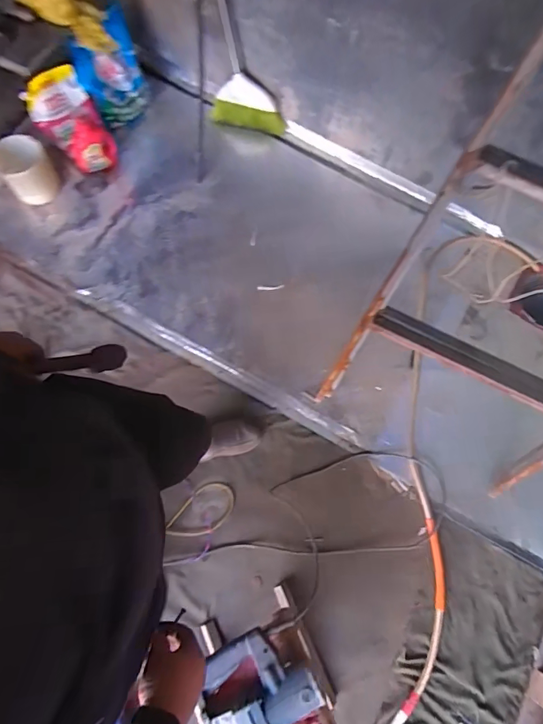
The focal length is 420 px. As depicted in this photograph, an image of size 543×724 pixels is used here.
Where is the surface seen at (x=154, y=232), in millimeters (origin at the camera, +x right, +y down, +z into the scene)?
(-425, -472, 1549)

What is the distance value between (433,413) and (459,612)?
1.872 ft

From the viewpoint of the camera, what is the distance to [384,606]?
118.9cm

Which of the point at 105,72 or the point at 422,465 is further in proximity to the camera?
the point at 105,72

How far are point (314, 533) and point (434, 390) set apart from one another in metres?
0.596

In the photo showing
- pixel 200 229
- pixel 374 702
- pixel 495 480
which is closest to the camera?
pixel 374 702

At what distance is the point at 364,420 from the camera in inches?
52.32

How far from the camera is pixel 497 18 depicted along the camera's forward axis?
1.066m

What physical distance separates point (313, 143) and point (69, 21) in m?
0.864

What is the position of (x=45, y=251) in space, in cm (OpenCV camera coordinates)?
(-79.5, -39.0, 151.4)

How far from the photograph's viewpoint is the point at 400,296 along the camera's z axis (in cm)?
143.0

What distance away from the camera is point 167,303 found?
1418 millimetres

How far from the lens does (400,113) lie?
54.34 inches

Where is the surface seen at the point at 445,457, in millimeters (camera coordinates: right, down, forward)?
(557, 306, 1328)

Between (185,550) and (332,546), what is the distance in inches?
16.25

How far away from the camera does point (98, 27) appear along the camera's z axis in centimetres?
103.0

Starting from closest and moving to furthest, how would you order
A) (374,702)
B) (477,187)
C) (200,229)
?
(477,187)
(374,702)
(200,229)

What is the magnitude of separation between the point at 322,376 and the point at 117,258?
0.839 metres

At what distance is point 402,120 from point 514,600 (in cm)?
151.3

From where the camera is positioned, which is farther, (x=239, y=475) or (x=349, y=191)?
(x=349, y=191)

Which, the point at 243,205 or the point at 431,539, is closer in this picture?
the point at 431,539

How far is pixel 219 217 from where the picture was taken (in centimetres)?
154.3

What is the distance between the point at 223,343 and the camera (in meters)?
1.393
